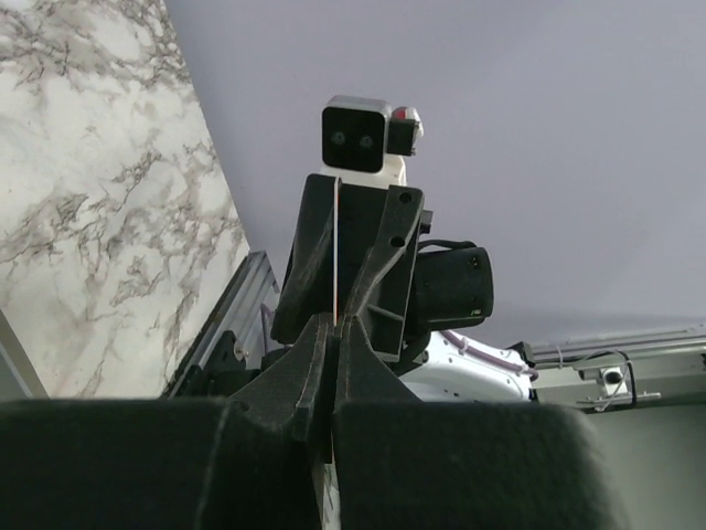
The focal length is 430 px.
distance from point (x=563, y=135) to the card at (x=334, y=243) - 540 mm
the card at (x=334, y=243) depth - 238 mm
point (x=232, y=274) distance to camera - 664 mm
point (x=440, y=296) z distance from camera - 322 mm
